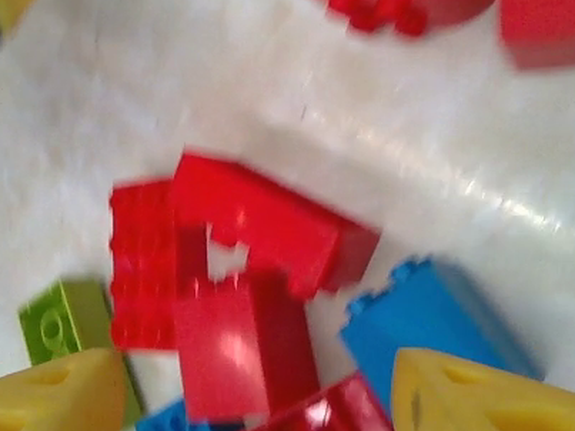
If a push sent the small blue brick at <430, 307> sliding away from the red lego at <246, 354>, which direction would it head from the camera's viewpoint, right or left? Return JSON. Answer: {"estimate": "right"}
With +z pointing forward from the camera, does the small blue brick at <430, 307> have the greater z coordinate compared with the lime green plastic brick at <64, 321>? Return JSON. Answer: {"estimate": "no"}
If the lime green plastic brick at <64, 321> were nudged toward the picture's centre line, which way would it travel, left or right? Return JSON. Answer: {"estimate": "right"}
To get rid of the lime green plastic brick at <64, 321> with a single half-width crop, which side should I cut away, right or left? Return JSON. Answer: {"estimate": "left"}
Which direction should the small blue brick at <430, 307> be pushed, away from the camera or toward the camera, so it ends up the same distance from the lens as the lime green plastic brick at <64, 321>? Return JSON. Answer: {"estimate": "away from the camera"}
